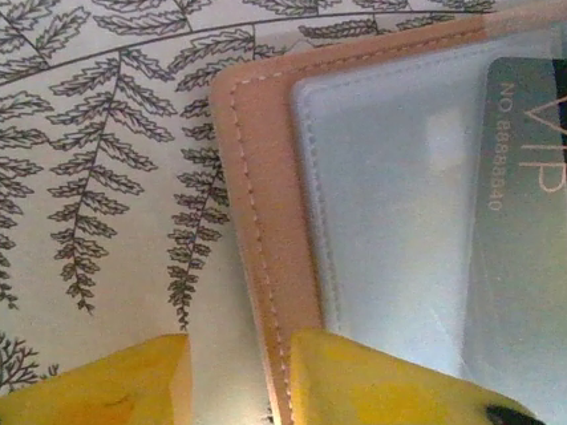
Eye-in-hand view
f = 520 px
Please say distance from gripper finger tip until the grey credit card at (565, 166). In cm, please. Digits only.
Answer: 7.5
